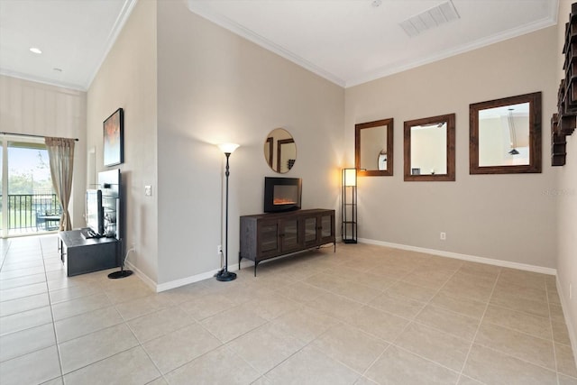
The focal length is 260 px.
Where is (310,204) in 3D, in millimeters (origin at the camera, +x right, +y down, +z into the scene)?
(401, 213, 4762)

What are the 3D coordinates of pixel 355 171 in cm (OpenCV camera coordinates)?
(134, -41, 524)

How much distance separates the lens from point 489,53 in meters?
3.82

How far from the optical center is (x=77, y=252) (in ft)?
10.9

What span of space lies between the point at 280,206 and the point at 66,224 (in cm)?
506

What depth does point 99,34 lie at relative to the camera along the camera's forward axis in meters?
3.99

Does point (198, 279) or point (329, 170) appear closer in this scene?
point (198, 279)

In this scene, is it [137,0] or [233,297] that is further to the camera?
[137,0]

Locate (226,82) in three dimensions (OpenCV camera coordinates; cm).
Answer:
(-80, -143, 341)

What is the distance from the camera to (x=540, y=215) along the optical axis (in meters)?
3.46

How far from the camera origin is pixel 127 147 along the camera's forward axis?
3.54m

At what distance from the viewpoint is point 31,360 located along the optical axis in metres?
1.70

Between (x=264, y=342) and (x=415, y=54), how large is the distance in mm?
4720

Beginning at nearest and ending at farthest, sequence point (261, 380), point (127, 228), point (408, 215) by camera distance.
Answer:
point (261, 380)
point (127, 228)
point (408, 215)

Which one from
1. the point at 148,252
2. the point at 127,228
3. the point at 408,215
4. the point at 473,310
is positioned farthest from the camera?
the point at 408,215

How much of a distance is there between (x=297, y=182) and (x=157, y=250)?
7.70ft

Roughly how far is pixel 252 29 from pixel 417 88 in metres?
2.91

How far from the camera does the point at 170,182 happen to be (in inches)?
115

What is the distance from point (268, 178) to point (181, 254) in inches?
62.6

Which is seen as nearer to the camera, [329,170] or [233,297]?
[233,297]

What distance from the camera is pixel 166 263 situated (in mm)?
2877

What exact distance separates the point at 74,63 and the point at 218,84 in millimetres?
3692

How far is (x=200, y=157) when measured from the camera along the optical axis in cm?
317
